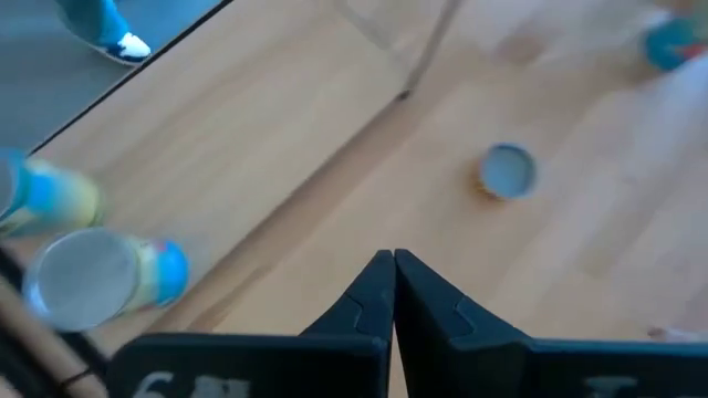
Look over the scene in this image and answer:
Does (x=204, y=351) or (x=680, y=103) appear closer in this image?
(x=204, y=351)

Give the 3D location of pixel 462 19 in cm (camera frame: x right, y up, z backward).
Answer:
(13.5, 23.3, -45.3)

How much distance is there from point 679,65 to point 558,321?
1.202 feet

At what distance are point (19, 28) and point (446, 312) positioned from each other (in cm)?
184.0

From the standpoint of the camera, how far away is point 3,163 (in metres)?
0.242

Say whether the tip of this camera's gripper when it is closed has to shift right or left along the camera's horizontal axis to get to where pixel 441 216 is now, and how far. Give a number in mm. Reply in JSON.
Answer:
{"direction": "right", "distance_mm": 87}

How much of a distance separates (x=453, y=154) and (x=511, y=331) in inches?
15.02

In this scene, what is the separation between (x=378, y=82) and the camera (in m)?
0.382

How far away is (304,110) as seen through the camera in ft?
1.214

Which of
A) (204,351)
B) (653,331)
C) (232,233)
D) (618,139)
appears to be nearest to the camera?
(204,351)

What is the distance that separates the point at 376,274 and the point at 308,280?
12.34 inches

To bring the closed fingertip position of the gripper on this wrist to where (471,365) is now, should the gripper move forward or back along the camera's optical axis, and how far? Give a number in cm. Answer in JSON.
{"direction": "back", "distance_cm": 6.0}

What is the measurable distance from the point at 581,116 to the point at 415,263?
458 mm

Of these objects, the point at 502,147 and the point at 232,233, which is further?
the point at 502,147

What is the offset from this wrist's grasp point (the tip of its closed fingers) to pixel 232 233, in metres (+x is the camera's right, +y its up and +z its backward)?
(-0.130, -0.011, -0.236)

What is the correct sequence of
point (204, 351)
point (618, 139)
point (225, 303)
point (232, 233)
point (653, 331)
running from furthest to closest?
1. point (618, 139)
2. point (653, 331)
3. point (225, 303)
4. point (232, 233)
5. point (204, 351)

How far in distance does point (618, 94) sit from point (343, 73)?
1.177 feet

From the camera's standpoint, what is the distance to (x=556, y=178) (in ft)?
1.409

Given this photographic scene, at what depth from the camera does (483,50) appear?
1.472 ft

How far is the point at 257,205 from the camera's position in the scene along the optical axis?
0.351m

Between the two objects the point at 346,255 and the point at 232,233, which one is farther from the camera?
the point at 346,255

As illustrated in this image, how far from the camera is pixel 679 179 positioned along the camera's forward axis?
0.443 m

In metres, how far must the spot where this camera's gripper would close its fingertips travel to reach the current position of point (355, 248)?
0.289

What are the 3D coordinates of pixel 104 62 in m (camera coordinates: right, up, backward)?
(-0.915, 0.507, -1.284)

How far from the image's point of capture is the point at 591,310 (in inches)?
16.03

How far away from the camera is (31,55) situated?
4.140ft

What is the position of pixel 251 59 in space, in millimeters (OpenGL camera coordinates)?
(-110, 150, -373)
